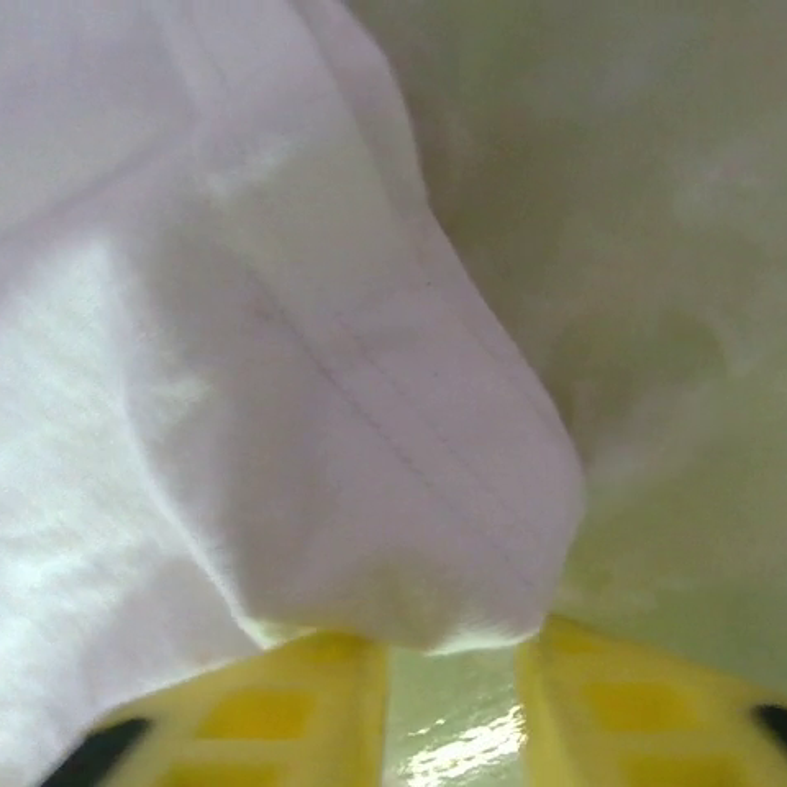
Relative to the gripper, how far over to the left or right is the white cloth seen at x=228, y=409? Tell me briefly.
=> Approximately 0.032 metres left.
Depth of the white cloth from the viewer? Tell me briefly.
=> Roughly 0.093 metres.
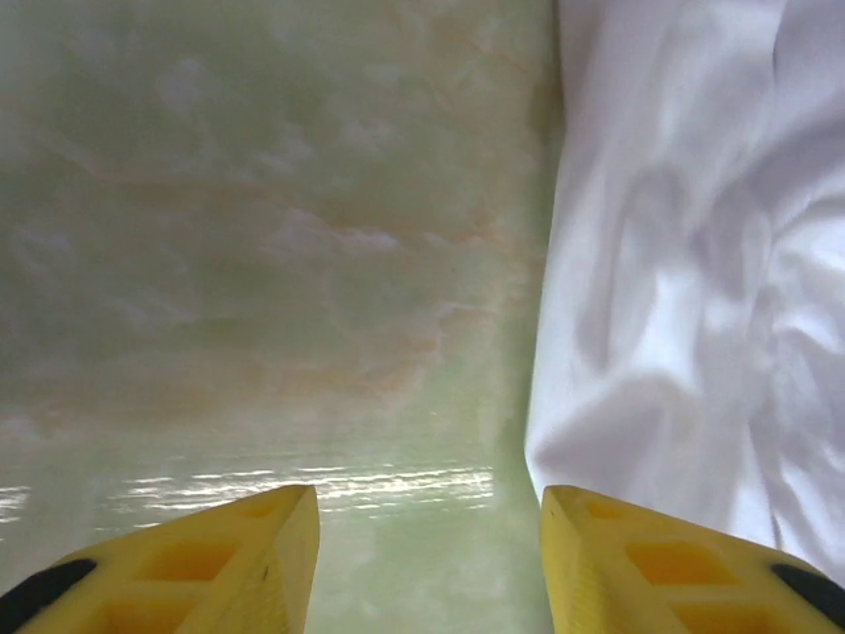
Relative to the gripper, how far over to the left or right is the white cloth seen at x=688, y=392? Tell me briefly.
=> Approximately 0.100 metres right.
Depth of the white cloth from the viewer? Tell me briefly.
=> Roughly 0.200 metres.
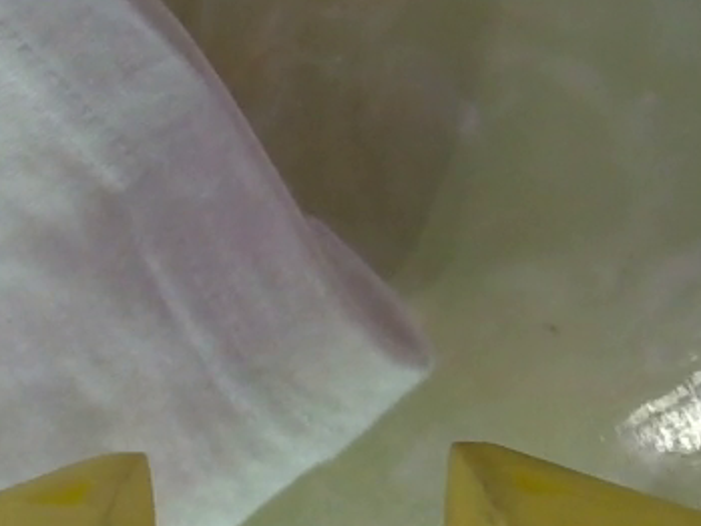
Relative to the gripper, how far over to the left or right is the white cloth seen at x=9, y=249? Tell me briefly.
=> Approximately 0.049 metres left.
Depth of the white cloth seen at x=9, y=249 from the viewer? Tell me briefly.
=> Roughly 0.134 metres.
